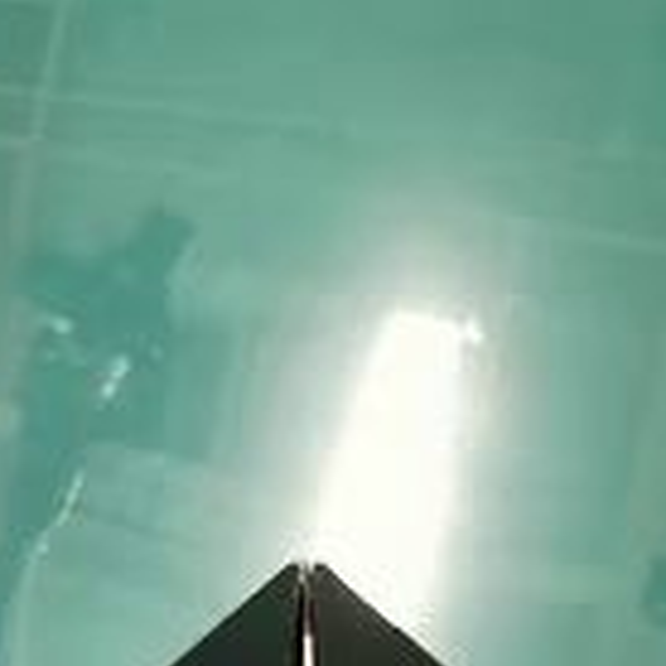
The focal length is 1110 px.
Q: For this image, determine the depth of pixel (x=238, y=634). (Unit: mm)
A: 135 millimeters.
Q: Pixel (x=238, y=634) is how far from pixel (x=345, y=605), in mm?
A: 17 millimeters.
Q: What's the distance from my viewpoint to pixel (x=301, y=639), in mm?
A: 142 millimeters.
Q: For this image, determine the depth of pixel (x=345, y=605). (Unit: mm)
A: 145 millimeters.
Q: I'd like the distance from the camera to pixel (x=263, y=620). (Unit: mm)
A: 140 millimeters.
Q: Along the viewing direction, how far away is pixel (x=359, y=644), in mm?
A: 132 millimeters.
